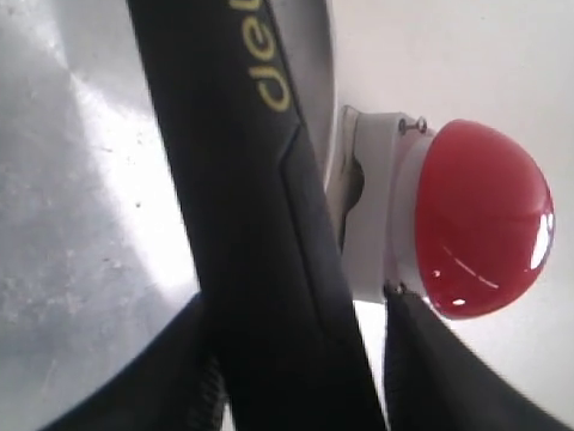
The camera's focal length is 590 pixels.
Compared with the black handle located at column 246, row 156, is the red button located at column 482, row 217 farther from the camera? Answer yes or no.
yes

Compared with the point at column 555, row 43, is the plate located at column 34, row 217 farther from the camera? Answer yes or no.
no

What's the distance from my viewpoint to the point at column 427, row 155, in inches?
9.4 in

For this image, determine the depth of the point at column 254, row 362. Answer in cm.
9.4 cm

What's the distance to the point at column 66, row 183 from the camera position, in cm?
14.8 cm

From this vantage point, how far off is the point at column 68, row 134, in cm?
14.7 cm

